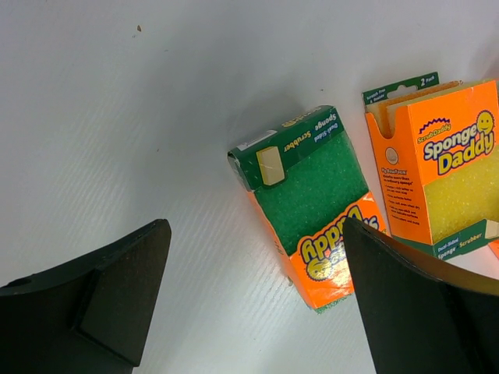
Exercise: find the lateral displacement from the fingertips to the green-faced pack at (312,210). Report lengths in cm.
right 3.6 centimetres

Whether the yellow Sponge Daddy pack at (440,167) is to the gripper's right.
yes

Estimate the camera's range to the yellow Sponge Daddy pack at (440,167). Report lengths in cm.
about 20.4 centimetres

